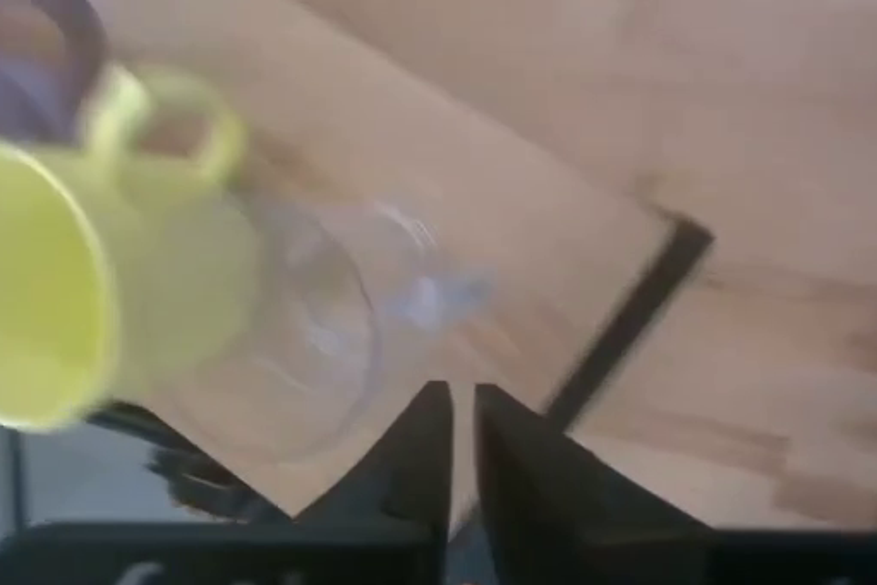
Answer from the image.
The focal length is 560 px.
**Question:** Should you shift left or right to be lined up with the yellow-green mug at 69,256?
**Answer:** left

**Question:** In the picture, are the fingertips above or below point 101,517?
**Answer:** above

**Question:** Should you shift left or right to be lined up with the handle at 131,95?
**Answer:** left

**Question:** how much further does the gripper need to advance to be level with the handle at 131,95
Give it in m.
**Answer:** 0.082

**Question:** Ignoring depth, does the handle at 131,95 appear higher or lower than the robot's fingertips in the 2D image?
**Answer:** higher

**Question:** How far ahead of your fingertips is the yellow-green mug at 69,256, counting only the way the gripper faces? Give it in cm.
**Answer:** 10.8

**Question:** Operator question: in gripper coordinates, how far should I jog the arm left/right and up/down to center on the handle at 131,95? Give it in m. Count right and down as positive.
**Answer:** (-0.094, -0.057)

